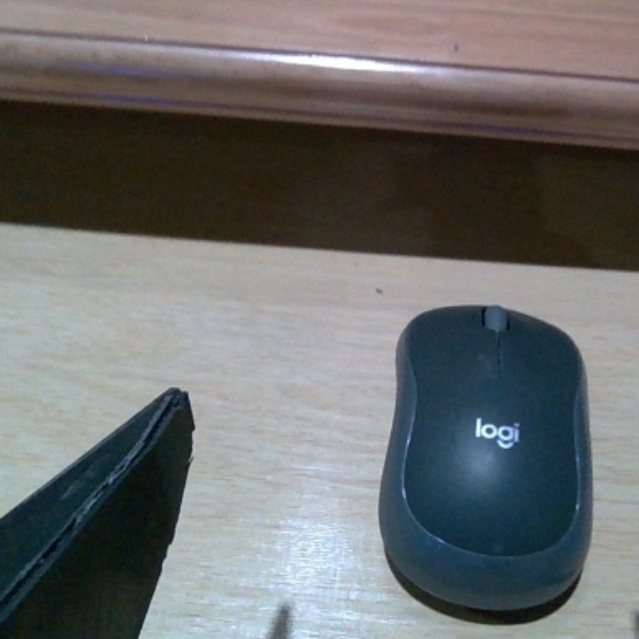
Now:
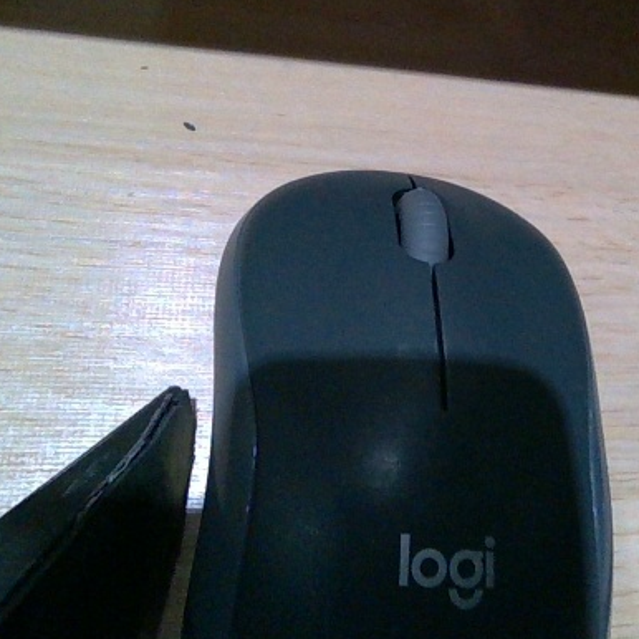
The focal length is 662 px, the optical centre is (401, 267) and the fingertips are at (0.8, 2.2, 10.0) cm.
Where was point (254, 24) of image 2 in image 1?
[412, 243]
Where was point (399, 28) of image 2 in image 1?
[493, 242]
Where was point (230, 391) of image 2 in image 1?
[403, 387]
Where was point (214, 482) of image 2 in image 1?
[395, 428]
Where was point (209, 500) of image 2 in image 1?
[393, 435]
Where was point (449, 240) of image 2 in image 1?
[507, 323]
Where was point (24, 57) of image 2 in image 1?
[300, 260]
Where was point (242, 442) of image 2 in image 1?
[409, 401]
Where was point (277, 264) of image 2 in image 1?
[424, 334]
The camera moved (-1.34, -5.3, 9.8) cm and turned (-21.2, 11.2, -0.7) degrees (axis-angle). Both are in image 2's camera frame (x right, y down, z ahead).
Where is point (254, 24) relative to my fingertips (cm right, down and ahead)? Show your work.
In image 1: (412, 243)
Lens distortion: small
Corrected for the turn = (412, 243) rotated by (21.2, -11.2, 0.7) degrees = (277, -22)
Shift in y = -22 - 24 = -46 px
Pixels from centre = -22 - 267 = -289 px
Depth = (focal length * move down - pixels from centre * move ahead) / shift = (662 * (-5.3) - (-289) * 9.8) / (-46) = (-3508.6 - (-2832.2)) / (-46) = -676.4 / (-46) = 14.7 cm
Right of the camera = (x - centre x) * depth / focal length = (254 - 401) * 14.7 / 662 = -3.3 cm
Down from the camera = (y - centre y) * depth / focal length = (24 - 267) * 14.7 / 662 = -5.4 cm
Offset = (right, down, depth) - fingertips = (-3.3, -5.4, 14.7) - (0.8, 2.2, 10.0) = (-4.1, -7.6, 4.7) cm
Would closing now pinch that exact spot? no
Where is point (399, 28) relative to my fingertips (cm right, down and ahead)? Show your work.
In image 1: (493, 242)
Lens distortion: small
Corrected for the turn = (493, 242) rotated by (21.2, -11.2, 0.7) degrees = (366, -18)
Shift in y = -18 - 28 = -46 px
Pixels from centre = -18 - 267 = -285 px
Depth = (focal length * move down - pixels from centre * move ahead) / shift = (662 * (-5.3) - (-285) * 9.8) / (-46) = (-3508.6 - (-2793)) / (-46) = -715.6 / (-46) = 15.6 cm
Right of the camera = (x - centre x) * depth / focal length = (399 - 401) * 15.6 / 662 = 0.0 cm
Down from the camera = (y - centre y) * depth / focal length = (28 - 267) * 15.6 / 662 = -5.6 cm
Offset = (right, down, depth) - fingertips = (0.0, -5.6, 15.6) - (0.8, 2.2, 10.0) = (-0.8, -7.8, 5.6) cm
Would closing now pinch that exact spot? no
